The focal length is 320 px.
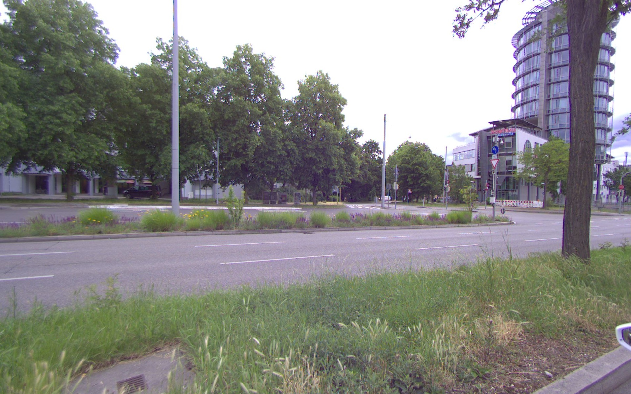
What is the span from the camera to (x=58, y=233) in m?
10.8

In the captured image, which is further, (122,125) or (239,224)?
(122,125)

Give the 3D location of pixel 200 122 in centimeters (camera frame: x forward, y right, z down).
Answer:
(3011, -1090, -687)

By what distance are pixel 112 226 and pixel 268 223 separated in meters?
6.06

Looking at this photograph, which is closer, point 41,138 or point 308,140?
point 41,138

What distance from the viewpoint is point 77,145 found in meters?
24.3

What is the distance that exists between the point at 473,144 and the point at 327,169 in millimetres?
48097

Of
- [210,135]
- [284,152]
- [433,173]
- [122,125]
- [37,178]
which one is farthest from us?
[433,173]

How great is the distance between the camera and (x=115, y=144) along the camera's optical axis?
27976 millimetres

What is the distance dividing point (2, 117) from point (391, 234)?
22831 millimetres

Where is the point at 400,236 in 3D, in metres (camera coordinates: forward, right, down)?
(12.73, 3.25, 1.42)

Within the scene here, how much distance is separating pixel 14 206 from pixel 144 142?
46.6ft

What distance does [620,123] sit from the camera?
42.3 feet

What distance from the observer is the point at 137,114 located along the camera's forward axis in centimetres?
2800

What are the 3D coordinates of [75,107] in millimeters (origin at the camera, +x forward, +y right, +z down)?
(23640, -17711, -6455)

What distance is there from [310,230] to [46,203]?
1830cm

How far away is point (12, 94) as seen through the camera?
857 inches

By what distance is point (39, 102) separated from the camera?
22491 mm

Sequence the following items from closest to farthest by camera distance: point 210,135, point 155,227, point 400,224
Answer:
1. point 155,227
2. point 400,224
3. point 210,135

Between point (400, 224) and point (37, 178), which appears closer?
point (400, 224)

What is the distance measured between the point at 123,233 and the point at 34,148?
17.4 meters

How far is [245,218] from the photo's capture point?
1430 cm

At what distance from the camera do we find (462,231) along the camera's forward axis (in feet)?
50.9
